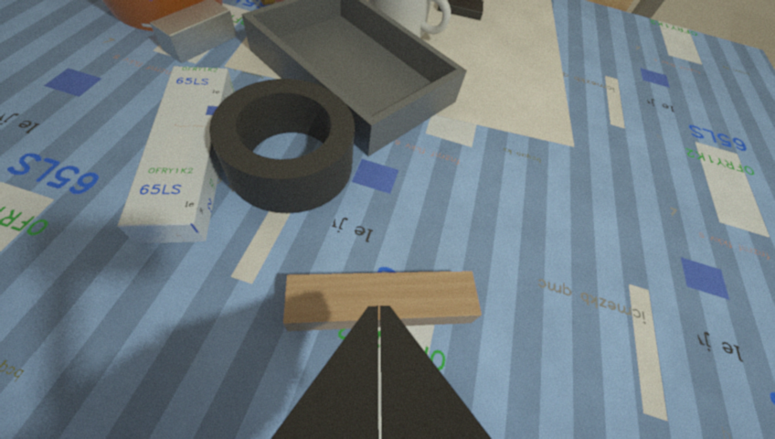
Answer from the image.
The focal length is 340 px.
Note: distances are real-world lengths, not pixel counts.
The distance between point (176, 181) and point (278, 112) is 11 cm.
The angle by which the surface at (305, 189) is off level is 90 deg.
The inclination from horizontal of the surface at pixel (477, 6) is 1 deg.
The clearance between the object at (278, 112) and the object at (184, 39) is 13 cm.
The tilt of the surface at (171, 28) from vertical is 89 deg.
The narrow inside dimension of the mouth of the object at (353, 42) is 12 cm.
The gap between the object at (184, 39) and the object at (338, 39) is 3 cm.
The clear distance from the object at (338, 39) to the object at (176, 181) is 5 cm.
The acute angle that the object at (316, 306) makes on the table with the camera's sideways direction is 4 deg.
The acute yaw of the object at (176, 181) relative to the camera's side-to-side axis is 84 deg.
